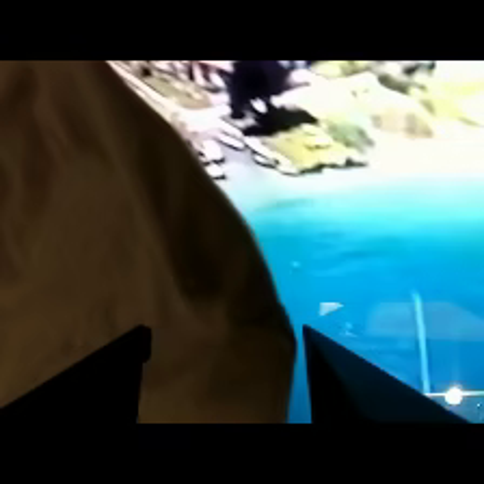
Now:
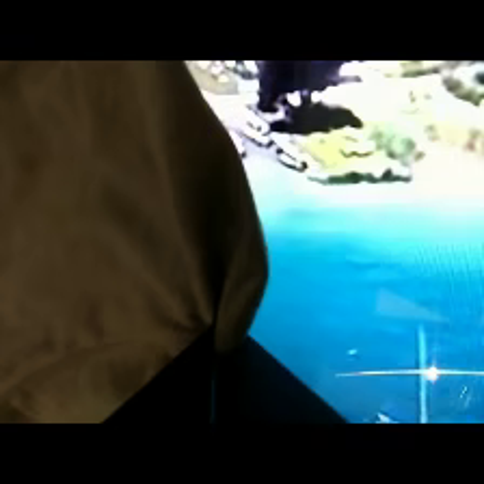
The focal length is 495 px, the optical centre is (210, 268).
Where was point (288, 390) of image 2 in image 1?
on the gripper
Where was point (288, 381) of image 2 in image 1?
on the gripper
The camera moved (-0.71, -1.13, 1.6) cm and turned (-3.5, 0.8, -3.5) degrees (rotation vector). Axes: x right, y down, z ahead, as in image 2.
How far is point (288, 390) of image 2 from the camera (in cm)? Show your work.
In image 1: it moves with the camera, so can't triangulate
Estimated depth ≈ 11.6 cm
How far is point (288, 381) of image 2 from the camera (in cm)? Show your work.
In image 1: it moves with the camera, so can't triangulate
Estimated depth ≈ 12.1 cm
